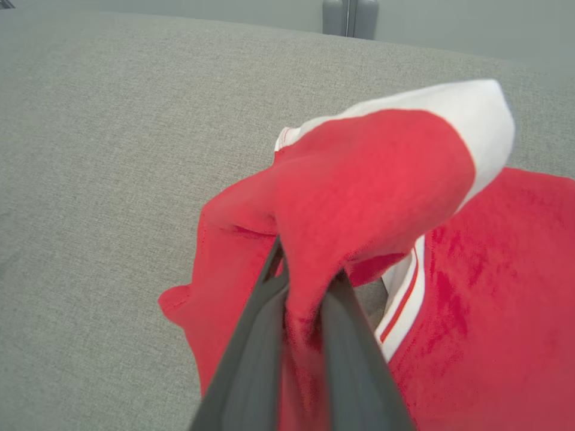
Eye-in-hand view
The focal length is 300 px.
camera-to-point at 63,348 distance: 23.9 cm.
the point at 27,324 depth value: 24.8 cm.
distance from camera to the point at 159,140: 29.0 cm.
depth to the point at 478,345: 18.5 cm.
